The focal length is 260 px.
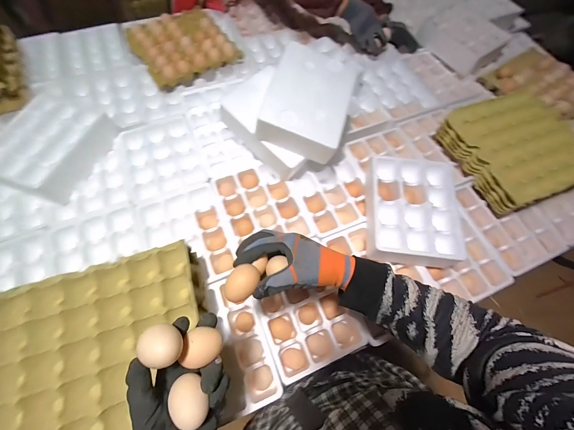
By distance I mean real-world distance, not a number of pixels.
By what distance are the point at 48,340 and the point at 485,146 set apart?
94.9 cm

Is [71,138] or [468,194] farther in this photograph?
[468,194]

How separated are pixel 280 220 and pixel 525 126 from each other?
0.675m

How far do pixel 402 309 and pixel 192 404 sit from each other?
0.883ft

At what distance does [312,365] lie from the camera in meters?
0.488

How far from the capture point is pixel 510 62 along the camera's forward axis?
0.813 m

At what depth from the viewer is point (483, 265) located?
1.983 feet

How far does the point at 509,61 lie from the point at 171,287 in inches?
45.19

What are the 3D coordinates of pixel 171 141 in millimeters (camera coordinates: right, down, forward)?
(-315, -201, 701)

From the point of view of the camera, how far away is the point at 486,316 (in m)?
0.319

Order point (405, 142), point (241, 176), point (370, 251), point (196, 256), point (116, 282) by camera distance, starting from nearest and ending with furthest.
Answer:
point (116, 282) < point (196, 256) < point (370, 251) < point (241, 176) < point (405, 142)

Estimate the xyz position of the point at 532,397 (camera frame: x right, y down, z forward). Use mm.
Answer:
(177, 132, 186)

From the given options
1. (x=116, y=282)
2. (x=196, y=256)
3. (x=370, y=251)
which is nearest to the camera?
(x=116, y=282)

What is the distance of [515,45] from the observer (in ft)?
2.982

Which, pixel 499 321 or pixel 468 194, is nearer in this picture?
pixel 499 321

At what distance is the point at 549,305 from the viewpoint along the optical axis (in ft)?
4.853

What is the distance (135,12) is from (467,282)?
1972mm

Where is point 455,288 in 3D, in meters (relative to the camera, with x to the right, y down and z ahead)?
(0.370, 0.162, 0.567)

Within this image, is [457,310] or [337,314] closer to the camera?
[457,310]

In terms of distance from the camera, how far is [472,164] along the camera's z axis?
0.669 m

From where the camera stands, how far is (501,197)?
62.1 centimetres

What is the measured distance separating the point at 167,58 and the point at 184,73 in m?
0.062

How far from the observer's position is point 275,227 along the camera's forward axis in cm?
60.7
